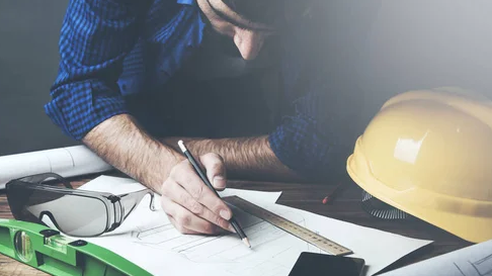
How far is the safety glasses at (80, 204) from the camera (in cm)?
88.8
